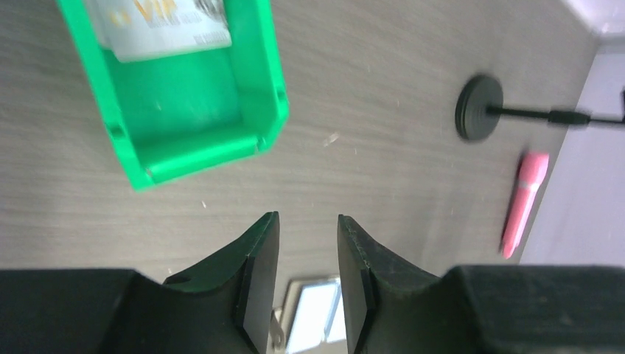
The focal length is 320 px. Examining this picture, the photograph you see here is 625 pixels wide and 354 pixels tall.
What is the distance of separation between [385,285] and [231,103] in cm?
26.9

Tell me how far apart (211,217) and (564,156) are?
2.794 feet

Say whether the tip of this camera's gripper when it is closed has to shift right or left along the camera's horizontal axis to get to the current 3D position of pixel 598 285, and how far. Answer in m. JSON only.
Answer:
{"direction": "right", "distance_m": 0.033}

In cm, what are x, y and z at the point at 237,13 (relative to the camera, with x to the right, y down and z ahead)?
(-5.8, -12.6, 24.3)

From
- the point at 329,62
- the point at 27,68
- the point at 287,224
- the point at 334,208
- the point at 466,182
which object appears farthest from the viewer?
the point at 466,182

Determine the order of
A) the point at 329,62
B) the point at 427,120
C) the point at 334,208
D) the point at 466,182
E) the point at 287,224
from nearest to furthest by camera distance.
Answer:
1. the point at 329,62
2. the point at 287,224
3. the point at 334,208
4. the point at 427,120
5. the point at 466,182

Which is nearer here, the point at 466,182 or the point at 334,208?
the point at 334,208

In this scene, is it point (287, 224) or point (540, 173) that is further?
point (540, 173)

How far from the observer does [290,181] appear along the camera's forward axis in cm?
36.0

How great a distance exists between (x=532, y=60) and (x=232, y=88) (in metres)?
0.57

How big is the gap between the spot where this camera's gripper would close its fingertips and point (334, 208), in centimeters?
26.1

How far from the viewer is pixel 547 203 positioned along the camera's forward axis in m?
0.79

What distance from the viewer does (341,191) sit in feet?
1.33

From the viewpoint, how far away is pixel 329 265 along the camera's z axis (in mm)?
430

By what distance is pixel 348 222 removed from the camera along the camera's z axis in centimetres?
12.6

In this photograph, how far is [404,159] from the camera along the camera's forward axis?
0.46 meters

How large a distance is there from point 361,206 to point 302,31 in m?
0.23

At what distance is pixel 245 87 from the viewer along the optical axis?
281 mm

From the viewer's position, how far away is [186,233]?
1.021 feet

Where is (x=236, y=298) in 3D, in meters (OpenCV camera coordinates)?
(-0.016, 0.025, 0.065)

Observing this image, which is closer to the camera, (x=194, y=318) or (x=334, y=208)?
(x=194, y=318)

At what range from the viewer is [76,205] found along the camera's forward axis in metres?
0.26

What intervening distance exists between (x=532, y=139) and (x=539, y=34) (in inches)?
8.22

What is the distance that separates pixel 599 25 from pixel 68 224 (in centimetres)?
97.3

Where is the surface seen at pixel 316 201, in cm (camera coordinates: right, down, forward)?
(0.5, 2.9, 38.9)

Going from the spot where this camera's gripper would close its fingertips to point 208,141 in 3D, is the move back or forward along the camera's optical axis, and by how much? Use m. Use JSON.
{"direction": "forward", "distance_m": 0.121}

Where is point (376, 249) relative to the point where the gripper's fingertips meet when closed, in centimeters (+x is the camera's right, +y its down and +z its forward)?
(2.2, 0.3, -5.3)
